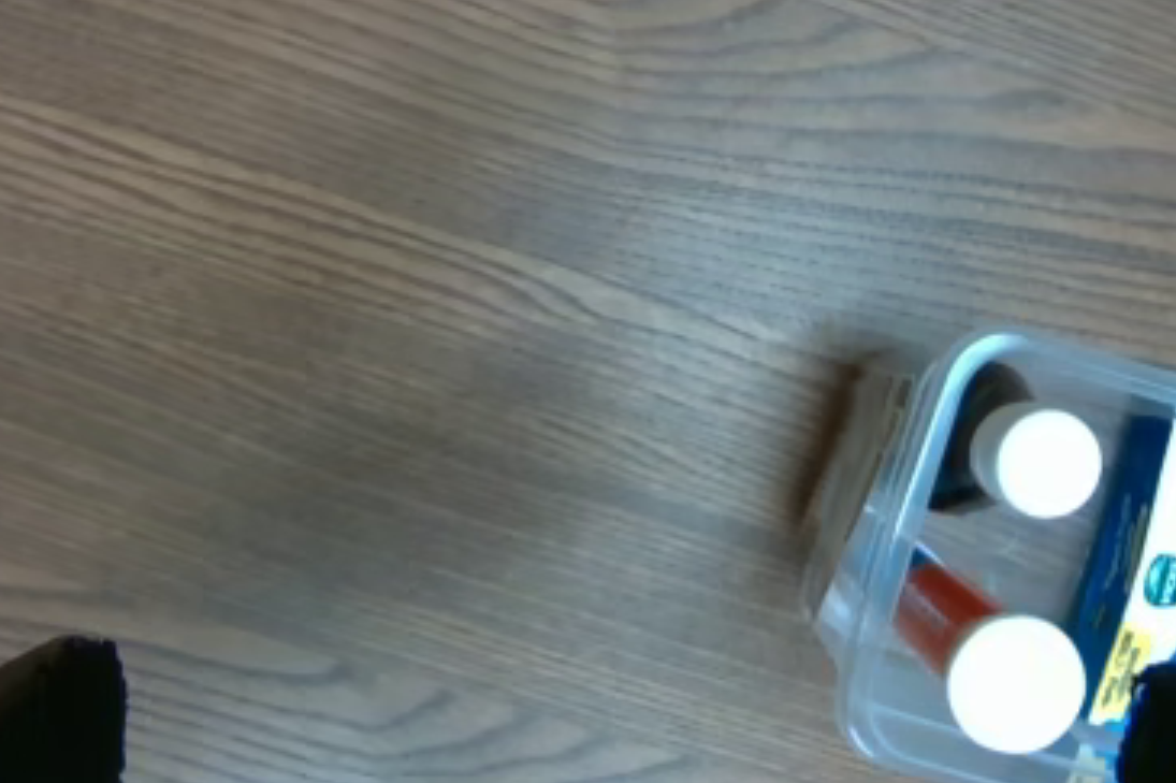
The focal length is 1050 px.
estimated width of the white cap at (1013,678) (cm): 3.4
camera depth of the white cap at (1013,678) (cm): 25.7
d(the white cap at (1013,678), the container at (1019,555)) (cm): 15.5
